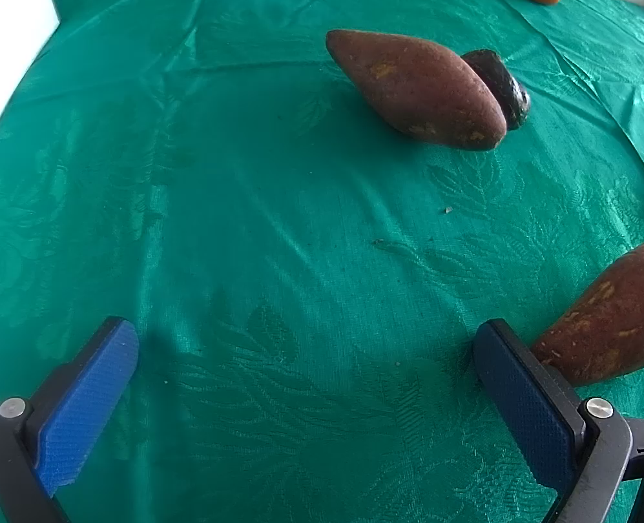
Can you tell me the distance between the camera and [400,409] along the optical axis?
0.350 feet

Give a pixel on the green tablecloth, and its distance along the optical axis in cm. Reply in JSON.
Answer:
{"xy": [212, 167], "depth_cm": 14.5}

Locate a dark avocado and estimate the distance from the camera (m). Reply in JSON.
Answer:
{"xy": [500, 84], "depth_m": 0.140}

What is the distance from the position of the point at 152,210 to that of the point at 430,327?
0.339ft

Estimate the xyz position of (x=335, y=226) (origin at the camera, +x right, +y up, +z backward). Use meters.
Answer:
(0.005, 0.012, -0.135)

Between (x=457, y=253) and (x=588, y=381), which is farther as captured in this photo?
(x=457, y=253)

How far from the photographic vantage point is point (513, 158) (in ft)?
0.51

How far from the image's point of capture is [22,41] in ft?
0.56

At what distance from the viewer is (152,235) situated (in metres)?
0.13

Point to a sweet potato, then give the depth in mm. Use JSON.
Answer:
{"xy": [633, 317], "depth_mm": 89}

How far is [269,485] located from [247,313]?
52 millimetres

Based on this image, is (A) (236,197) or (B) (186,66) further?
(B) (186,66)

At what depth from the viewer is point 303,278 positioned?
125mm

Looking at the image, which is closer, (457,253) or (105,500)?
(105,500)

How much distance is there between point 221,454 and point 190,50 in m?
0.19

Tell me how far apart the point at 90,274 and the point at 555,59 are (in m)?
0.28

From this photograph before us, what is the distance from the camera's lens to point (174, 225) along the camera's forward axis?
5.21 inches

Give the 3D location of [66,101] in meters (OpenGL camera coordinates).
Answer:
(-0.134, 0.080, -0.165)

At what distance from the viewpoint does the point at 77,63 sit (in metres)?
0.18

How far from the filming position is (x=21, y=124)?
15.7cm
